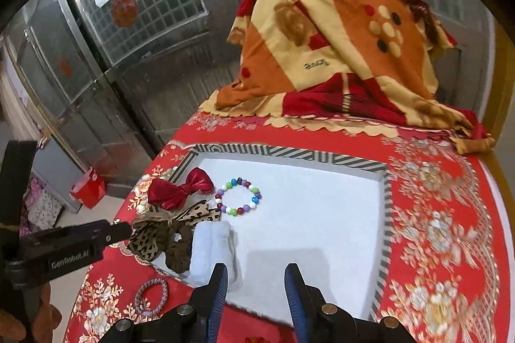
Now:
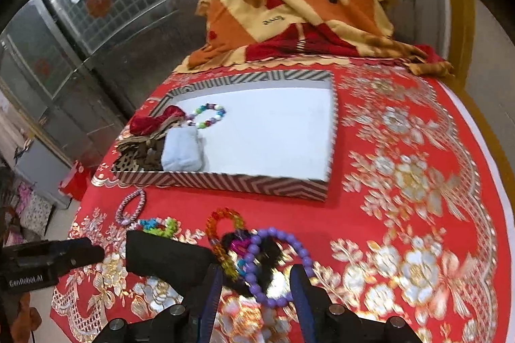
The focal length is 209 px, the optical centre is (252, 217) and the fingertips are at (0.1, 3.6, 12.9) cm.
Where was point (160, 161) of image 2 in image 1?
[187, 266]
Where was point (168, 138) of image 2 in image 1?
[196, 239]
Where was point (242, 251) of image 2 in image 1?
out of view
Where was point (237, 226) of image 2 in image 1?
out of view
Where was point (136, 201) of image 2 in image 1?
[157, 292]
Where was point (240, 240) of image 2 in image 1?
out of view
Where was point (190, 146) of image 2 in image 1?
[223, 259]
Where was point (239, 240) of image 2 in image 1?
out of view
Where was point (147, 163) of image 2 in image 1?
[169, 253]
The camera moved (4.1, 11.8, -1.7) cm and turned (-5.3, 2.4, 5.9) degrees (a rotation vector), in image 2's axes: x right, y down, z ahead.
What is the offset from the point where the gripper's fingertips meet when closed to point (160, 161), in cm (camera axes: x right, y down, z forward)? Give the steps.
Same point in image 1: (187, 266)
Lens distortion: too large to triangulate
Depth by eye: about 26.9 cm
Right of the camera: about -13.2 cm
Down from the camera: about -7.9 cm
Offset = (right, down, depth) - fingertips = (-13.2, -7.9, 26.9) - (0.1, 3.6, 12.9) = (-13.3, -11.5, 14.0) cm
Would the fingertips close on that exact spot? no
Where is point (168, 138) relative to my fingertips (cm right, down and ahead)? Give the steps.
Same point in image 1: (196, 239)
Lens distortion: too large to triangulate
Depth by eye: about 25.1 cm
Right of the camera: about -11.3 cm
Down from the camera: about -10.6 cm
Offset = (right, down, depth) - fingertips = (-11.3, -10.6, 25.1) - (0.1, 3.6, 12.9) = (-11.4, -14.2, 12.2) cm
Would the fingertips close on that exact spot? no
